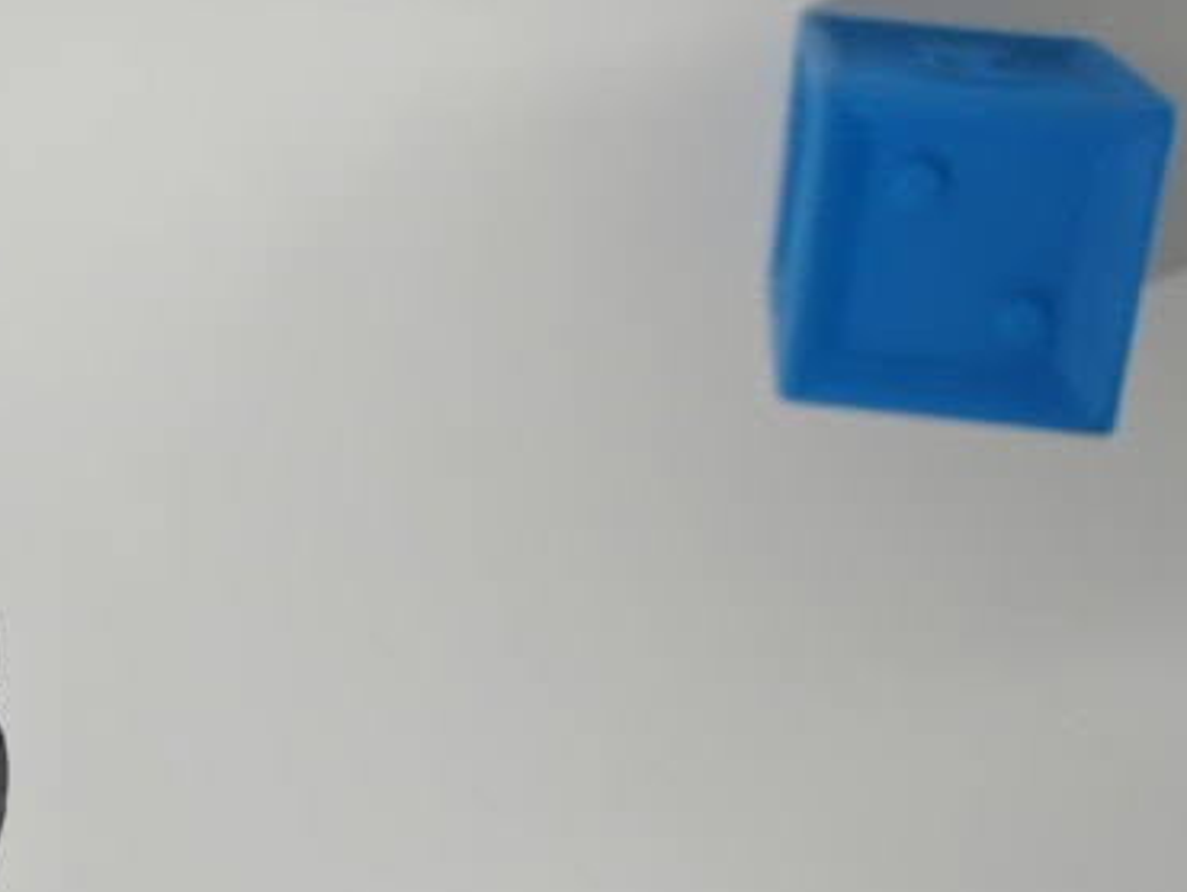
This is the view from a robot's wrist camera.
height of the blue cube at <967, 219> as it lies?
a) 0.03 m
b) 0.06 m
b

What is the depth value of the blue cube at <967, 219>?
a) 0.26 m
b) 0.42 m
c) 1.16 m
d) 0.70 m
a

